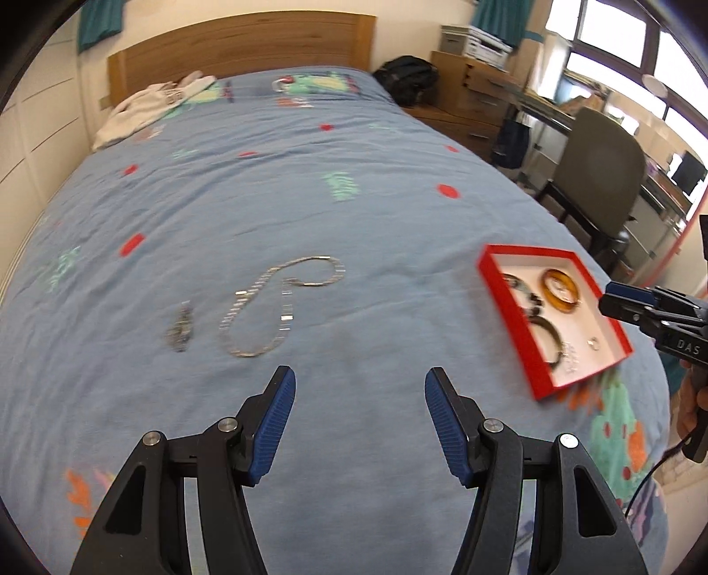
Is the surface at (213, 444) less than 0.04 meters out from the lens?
Nope.
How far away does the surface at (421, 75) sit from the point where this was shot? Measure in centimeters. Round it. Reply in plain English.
The range from the camera to the surface at (421, 75) is 114 centimeters.
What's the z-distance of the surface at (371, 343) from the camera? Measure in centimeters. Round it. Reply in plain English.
The distance from the camera to the surface at (371, 343) is 25 centimeters.
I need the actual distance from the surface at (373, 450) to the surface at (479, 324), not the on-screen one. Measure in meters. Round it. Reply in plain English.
distance from the surface at (373, 450) to the surface at (479, 324) is roughly 0.18 meters
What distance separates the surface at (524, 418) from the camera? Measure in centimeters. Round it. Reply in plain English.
The surface at (524, 418) appears at a camera distance of 22 centimeters.
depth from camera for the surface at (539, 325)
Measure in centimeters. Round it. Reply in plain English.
The surface at (539, 325) has a depth from the camera of 30 centimeters.
